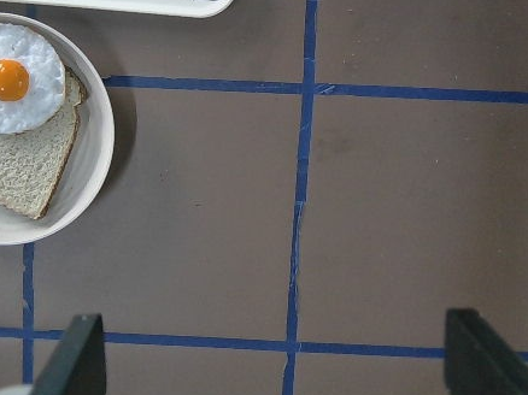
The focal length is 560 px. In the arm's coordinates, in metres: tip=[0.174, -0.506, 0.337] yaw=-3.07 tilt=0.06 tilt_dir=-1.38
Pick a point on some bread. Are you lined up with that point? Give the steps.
Bread: pixel (11, 169)
Going straight down, the gripper lands at: (249, 171)
Error right in the image ≈ -0.207 m
Error up in the image ≈ 0.009 m
Image right, in the arm's axes = (cos(yaw), sin(yaw)) = (cos(-3.07), sin(-3.07)) = (-0.997, -0.072)
Image up, in the arm's axes = (-sin(yaw), cos(yaw)) = (0.072, -0.997)
Move = error right × image right + error up × image up = -0.207 × (-0.997, -0.072) + 0.009 × (0.072, -0.997) = (0.207, 0.006) m
New position = tip + move = (0.174, -0.506) + (0.207, 0.006) = (0.381, -0.500) m
Length of the move = √(0.207² + 0.006²) = 0.207 m
Lined up (within 0.02 m)? 0.207 ≥ 0.02, so no
